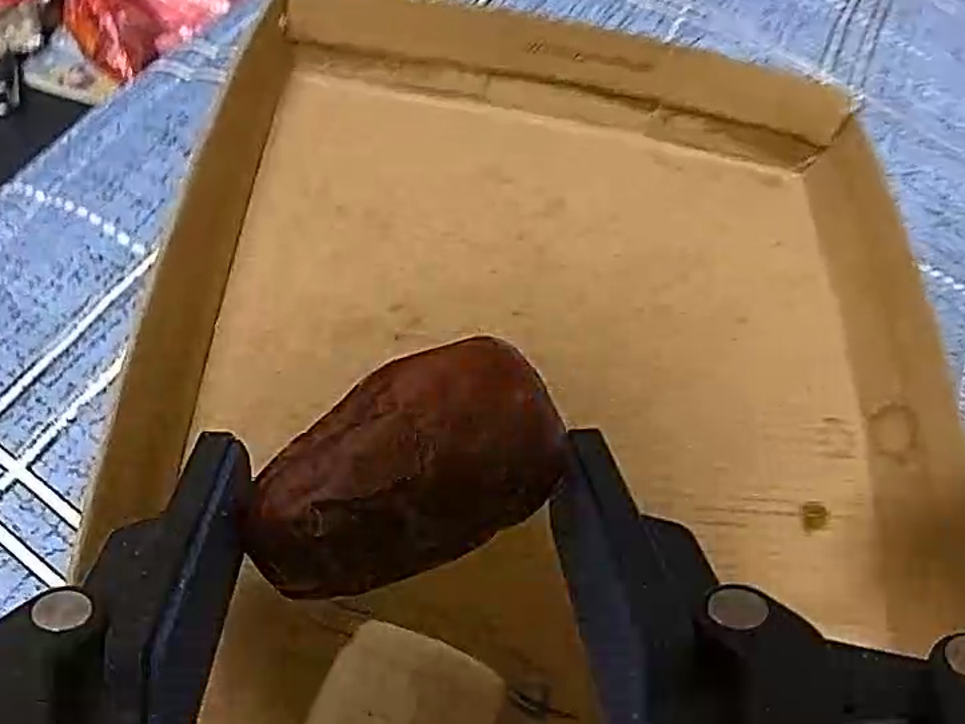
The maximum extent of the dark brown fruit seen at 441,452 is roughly 4.5 cm.
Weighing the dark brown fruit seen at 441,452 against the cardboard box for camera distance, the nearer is the dark brown fruit.
